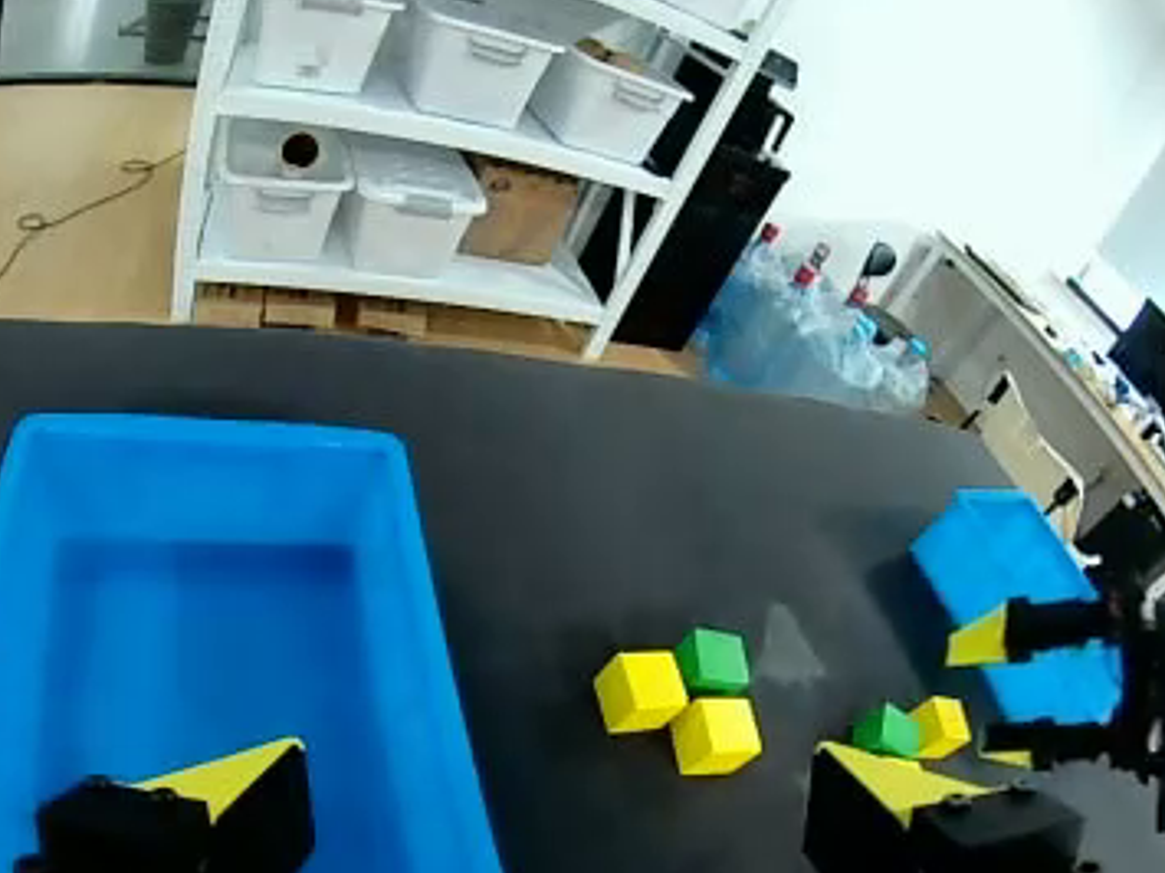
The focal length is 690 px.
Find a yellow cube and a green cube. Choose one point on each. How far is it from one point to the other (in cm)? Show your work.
Yellow cube: at (638, 684), depth ≈ 31.4 cm
Green cube: at (710, 658), depth ≈ 34.2 cm
Gap in the image plane ≈ 4.1 cm
Depth gap = 34.2 - 31.4 = 2.8 cm
Distance = sqrt(gap in the image plane^2 + depth gap^2) = sqrt(4.1^2 + 2.8^2) = 5.0 cm
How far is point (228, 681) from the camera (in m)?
0.261
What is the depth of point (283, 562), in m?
0.309
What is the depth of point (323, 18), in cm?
101.0
